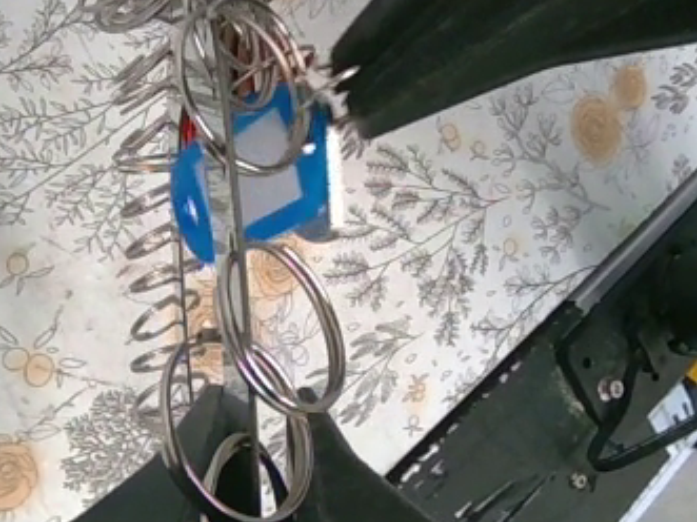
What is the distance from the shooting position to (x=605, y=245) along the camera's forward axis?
485 millimetres

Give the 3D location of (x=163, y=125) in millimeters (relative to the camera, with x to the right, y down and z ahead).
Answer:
(-78, -57, 339)

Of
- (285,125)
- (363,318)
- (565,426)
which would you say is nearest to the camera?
(285,125)

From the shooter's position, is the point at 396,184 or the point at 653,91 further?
the point at 653,91

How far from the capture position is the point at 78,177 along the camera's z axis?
32.3cm

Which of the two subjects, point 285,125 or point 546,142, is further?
point 546,142

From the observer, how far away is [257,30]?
0.112 m

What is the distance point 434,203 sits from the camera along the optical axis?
42.0 centimetres

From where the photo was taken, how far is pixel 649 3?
0.381 feet

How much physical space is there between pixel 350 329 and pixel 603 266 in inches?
6.89

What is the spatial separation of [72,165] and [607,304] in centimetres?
30.2

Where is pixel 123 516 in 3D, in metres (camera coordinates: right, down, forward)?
(-0.024, 0.027, 0.083)

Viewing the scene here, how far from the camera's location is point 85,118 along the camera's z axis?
12.84 inches

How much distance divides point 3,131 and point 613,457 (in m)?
0.350

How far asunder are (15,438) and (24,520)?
0.032m

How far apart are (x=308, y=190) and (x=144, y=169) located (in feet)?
0.758

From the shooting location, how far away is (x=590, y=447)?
1.500 ft

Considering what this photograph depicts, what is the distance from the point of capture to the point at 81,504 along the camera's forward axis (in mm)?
315

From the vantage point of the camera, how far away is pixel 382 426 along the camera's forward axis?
39.4cm

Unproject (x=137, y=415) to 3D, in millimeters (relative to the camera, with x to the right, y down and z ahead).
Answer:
(-87, 64, 330)

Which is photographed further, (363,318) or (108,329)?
(363,318)

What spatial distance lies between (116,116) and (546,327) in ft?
0.841

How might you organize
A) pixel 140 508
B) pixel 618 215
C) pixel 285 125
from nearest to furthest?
pixel 140 508 < pixel 285 125 < pixel 618 215
